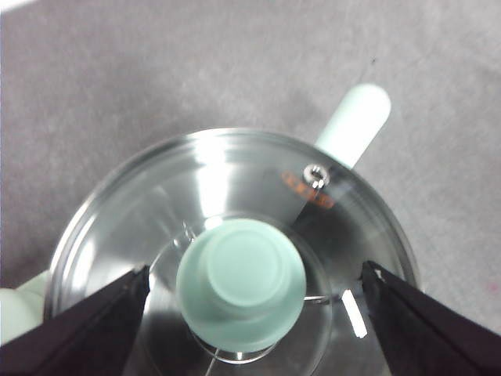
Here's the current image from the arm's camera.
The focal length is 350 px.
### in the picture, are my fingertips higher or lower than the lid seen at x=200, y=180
lower

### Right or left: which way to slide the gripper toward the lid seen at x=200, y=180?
left

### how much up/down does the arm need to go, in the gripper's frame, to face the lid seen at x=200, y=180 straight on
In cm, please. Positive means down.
-1.2

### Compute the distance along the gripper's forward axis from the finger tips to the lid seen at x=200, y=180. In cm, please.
6.5

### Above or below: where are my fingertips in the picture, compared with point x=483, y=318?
above

